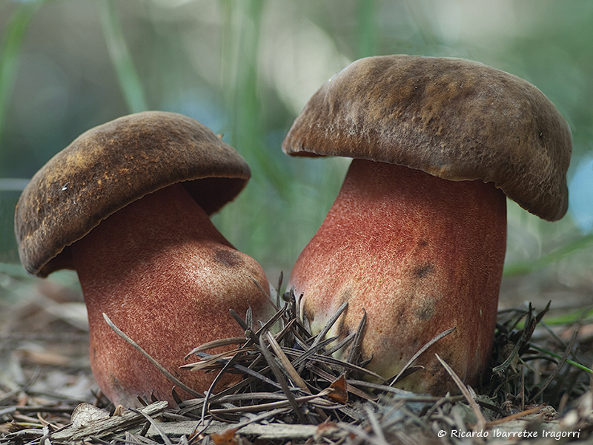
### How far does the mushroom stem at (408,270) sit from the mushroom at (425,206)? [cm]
2.2

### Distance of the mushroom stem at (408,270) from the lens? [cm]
18.2

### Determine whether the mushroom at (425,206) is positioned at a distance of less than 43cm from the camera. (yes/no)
yes

